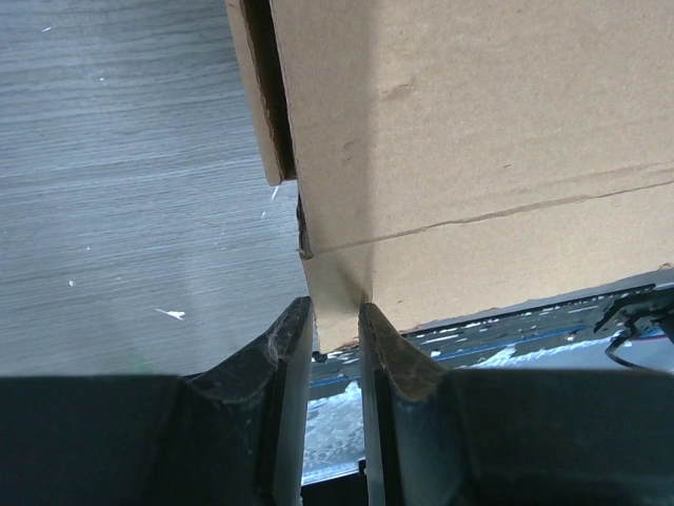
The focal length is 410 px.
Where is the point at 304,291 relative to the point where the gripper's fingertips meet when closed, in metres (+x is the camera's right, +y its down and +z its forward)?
(-0.022, 0.010, 0.156)

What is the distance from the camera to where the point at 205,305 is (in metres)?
0.292

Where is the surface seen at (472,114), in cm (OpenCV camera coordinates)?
(3.7, -3.9, 11.4)

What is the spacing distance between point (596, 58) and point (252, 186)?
0.159 meters

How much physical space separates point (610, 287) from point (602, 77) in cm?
38.6

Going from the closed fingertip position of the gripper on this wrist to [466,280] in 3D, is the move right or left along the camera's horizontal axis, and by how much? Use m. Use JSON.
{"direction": "right", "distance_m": 0.052}

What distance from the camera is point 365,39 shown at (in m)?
0.095

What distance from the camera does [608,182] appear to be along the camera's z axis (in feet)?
0.464

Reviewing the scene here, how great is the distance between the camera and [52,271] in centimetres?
23.4

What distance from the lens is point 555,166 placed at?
0.131m

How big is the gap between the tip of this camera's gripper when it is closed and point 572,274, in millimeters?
104

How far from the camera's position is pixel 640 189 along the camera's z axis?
0.481 feet

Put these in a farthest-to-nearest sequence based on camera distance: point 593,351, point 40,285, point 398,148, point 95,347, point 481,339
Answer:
point 593,351 → point 481,339 → point 95,347 → point 40,285 → point 398,148

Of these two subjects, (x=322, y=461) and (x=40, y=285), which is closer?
(x=40, y=285)

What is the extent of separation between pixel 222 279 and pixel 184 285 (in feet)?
0.080

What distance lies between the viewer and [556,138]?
0.125 meters

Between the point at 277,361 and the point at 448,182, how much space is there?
7.5 centimetres

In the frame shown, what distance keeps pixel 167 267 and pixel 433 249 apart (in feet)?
0.579

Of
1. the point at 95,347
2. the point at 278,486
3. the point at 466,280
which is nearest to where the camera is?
the point at 278,486

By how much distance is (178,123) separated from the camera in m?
0.182

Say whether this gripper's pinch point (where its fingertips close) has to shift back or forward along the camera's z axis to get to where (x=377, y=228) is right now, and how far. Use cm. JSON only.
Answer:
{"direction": "back", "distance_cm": 1.8}

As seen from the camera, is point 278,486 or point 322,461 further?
point 322,461

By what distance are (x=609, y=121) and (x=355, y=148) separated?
0.263ft

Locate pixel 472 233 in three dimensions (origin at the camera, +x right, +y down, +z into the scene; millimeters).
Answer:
(47, -7, 143)

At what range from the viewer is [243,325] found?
0.324m

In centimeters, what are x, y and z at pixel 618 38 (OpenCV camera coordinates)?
(7.5, -5.8, 10.9)

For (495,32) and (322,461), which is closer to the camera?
(495,32)
